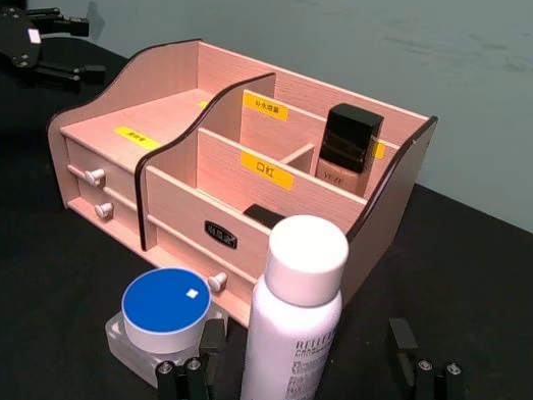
Q: How wide should I open the fingers to get around the blue lid?
A: 53 millimeters
Q: Which has the lower depth value, the blue lid or the bottle seen at (296,295)?
A: the bottle
Q: How far is it from the blue lid seen at (164,300) over to the storage box seen at (205,132)?
A: 148 millimeters
